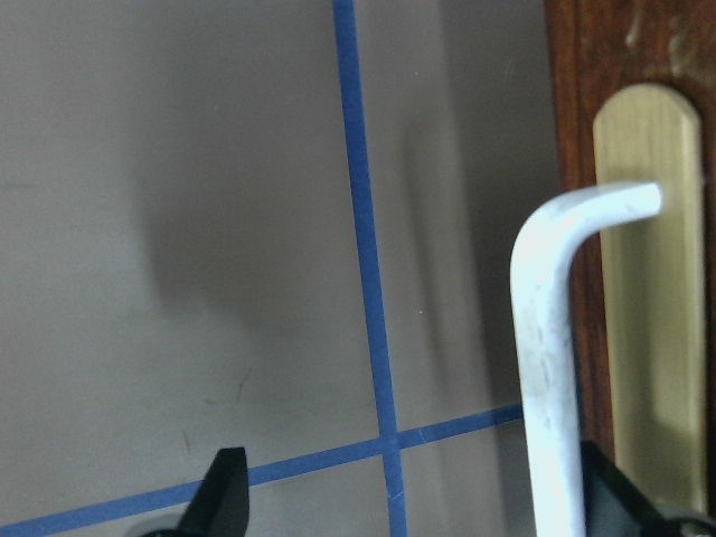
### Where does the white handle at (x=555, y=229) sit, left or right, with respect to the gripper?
Right

